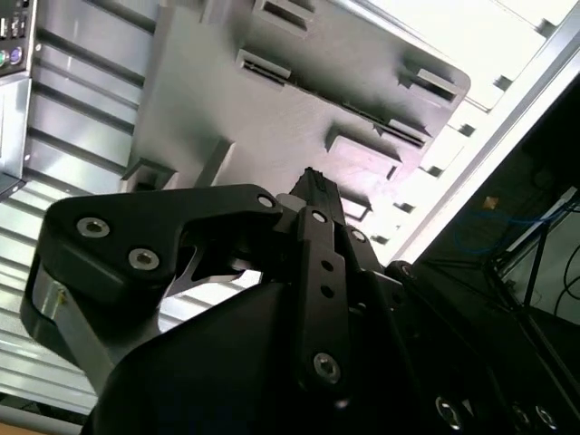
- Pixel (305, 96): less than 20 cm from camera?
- no
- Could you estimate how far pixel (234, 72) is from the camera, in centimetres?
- about 25.3 cm
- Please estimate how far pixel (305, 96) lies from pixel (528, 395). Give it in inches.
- about 8.7 in
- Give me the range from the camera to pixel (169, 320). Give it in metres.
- about 0.400 m
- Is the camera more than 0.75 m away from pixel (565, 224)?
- yes
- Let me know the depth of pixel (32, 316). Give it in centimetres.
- about 8.3 cm
